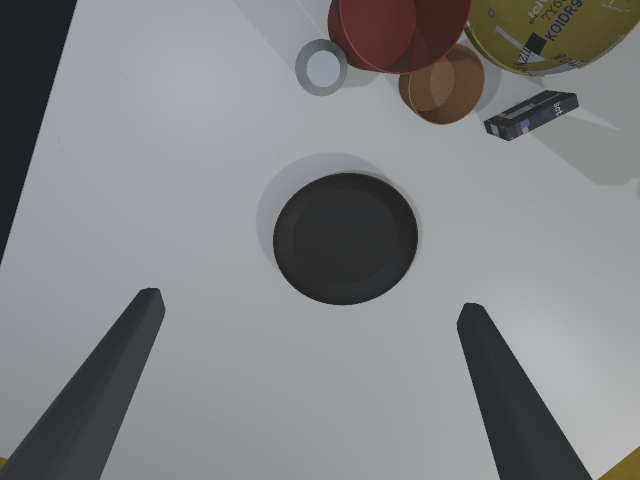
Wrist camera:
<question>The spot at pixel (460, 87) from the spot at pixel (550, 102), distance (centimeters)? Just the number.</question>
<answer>10</answer>
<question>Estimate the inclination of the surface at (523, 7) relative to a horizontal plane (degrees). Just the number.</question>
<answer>0</answer>
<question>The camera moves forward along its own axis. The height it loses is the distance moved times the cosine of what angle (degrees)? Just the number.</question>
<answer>24</answer>
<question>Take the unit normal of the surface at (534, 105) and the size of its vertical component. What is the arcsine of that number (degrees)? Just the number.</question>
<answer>0</answer>
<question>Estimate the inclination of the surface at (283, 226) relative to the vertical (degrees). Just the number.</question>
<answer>57</answer>
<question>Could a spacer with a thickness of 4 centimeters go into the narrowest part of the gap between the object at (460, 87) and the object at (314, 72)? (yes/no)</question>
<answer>yes</answer>
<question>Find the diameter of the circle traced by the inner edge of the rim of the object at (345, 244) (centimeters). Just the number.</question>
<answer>20</answer>
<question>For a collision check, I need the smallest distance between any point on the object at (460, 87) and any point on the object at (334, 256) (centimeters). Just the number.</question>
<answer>9</answer>
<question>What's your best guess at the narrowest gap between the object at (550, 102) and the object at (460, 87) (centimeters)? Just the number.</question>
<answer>5</answer>
